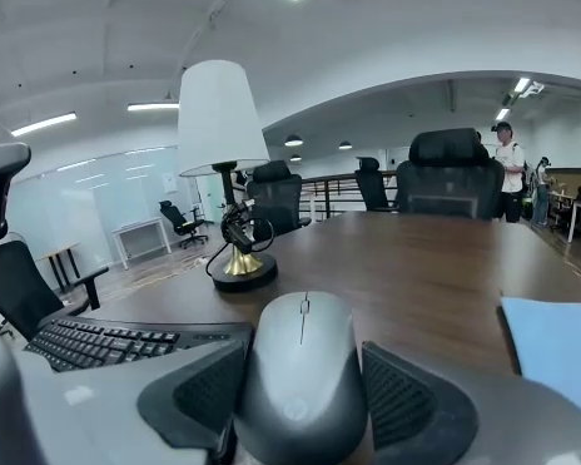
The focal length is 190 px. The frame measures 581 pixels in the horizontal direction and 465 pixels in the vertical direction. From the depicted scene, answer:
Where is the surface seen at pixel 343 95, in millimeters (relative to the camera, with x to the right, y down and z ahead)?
(778, -2094, 2499)

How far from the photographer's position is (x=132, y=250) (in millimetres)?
3733

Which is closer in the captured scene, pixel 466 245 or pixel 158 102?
pixel 466 245

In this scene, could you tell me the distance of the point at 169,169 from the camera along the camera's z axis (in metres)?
4.326

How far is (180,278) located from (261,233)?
4.717 feet

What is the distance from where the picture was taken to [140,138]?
12.299 ft

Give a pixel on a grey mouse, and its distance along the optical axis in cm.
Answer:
(303,367), 6.5 cm

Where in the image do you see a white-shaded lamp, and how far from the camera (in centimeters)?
(222,123), 24.4 centimeters

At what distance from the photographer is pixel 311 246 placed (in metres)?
0.513

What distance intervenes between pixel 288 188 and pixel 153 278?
2454 mm

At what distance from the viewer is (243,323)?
0.677 ft

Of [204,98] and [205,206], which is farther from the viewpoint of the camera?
[205,206]

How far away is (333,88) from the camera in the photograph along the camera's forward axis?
254.9cm

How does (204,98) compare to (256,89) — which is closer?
(204,98)

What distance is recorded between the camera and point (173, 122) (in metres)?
4.208

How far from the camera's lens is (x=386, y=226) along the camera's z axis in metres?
0.622

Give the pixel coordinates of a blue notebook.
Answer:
[572, 360]

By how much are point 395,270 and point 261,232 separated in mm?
1587

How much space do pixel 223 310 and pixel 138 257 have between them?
4.905 metres

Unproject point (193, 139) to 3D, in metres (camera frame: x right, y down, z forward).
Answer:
(-0.145, -0.140, 0.255)

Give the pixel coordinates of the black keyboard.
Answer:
(103, 341)
